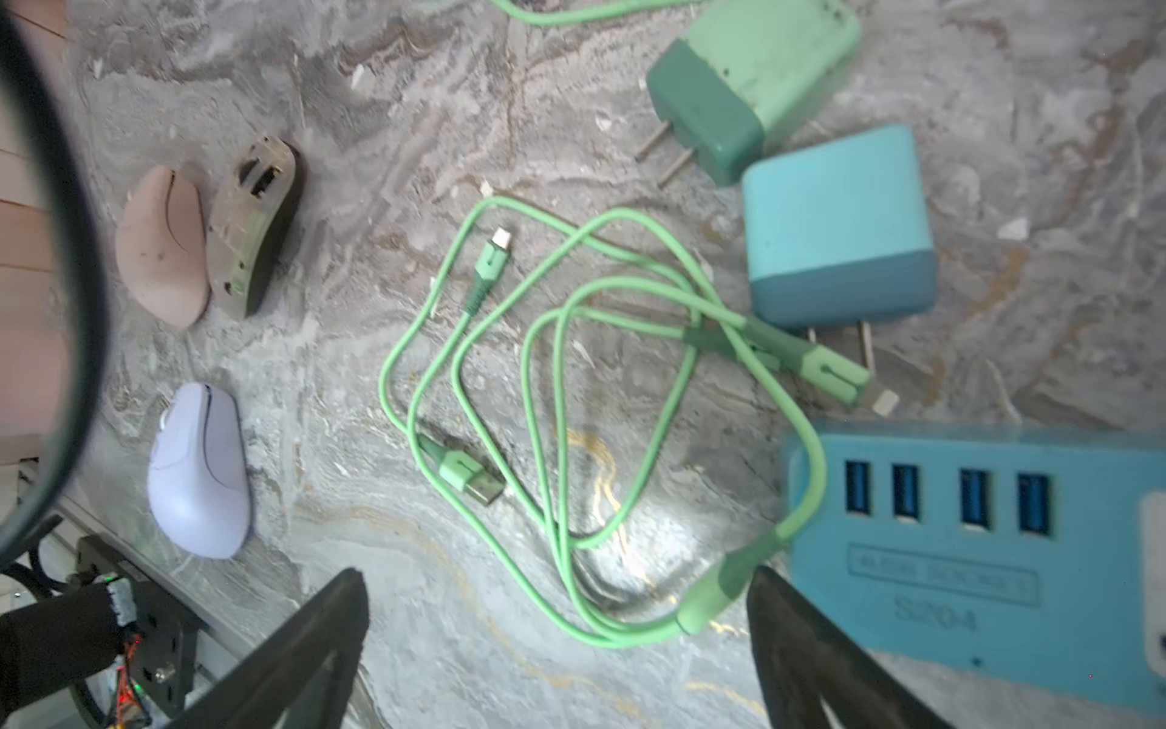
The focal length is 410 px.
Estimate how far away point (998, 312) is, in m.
0.12
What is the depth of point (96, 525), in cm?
38.8
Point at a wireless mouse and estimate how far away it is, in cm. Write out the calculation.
Position in the image: (252, 226)
Endpoints: (219, 306), (281, 138)
Size in pixels = sqrt((281 - 219)^2 + (306 - 138)^2) = 179 px
True size ≈ 11.1 cm
Distance = focal length * true size / size in pixels = 410 * 11.1 / 179 = 25.4 cm
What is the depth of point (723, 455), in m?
0.15
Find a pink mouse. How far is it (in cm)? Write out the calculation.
Position in the image: (163, 245)
Endpoints: (154, 168), (166, 322)
Size in pixels = sqrt((166 - 154)^2 + (322 - 168)^2) = 154 px
True size ≈ 10.8 cm
Distance = focal length * true size / size in pixels = 410 * 10.8 / 154 = 28.8 cm
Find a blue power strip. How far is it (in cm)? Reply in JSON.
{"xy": [978, 542], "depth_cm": 9.5}
